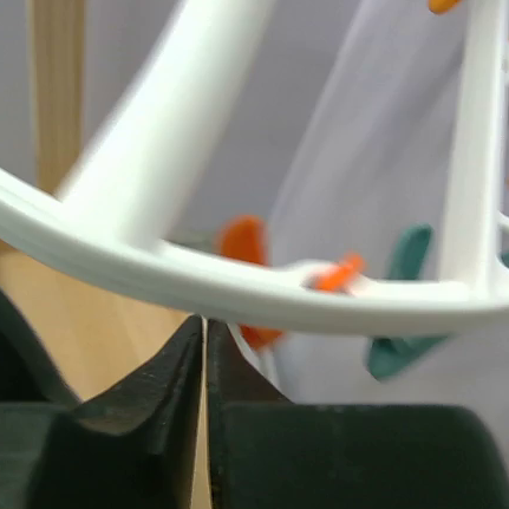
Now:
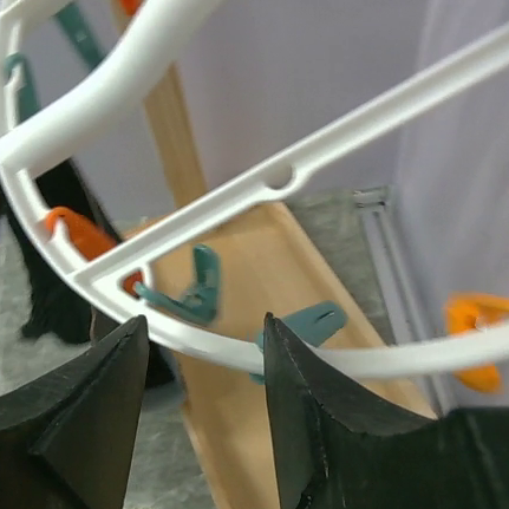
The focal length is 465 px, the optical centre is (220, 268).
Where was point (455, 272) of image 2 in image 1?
hidden
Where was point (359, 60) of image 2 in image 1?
[263, 108]
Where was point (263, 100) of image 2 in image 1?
hidden
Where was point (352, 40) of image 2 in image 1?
[261, 87]
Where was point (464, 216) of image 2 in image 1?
hidden
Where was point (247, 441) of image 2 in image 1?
hidden
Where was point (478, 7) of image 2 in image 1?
[383, 83]
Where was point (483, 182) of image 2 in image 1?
[363, 240]
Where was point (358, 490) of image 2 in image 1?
on the gripper
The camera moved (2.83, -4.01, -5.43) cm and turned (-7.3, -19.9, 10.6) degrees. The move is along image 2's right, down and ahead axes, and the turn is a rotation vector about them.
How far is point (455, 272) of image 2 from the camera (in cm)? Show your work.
Same point in image 1: hidden, so can't triangulate
Depth by eye: about 52.4 cm
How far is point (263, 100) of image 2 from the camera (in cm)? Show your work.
Same point in image 1: hidden, so can't triangulate
Depth by eye: about 58.8 cm
